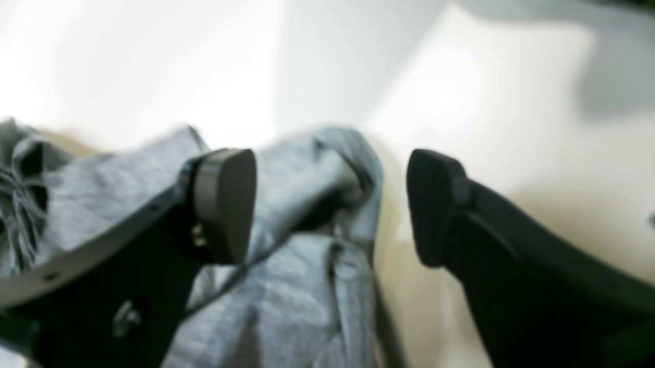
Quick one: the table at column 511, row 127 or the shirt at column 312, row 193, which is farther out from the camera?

table

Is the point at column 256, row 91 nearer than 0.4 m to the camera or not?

yes

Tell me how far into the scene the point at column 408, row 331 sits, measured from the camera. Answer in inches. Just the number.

7.1

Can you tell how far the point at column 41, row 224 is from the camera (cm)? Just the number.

19.1

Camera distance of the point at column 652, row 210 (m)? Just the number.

0.161

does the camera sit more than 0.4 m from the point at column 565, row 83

no

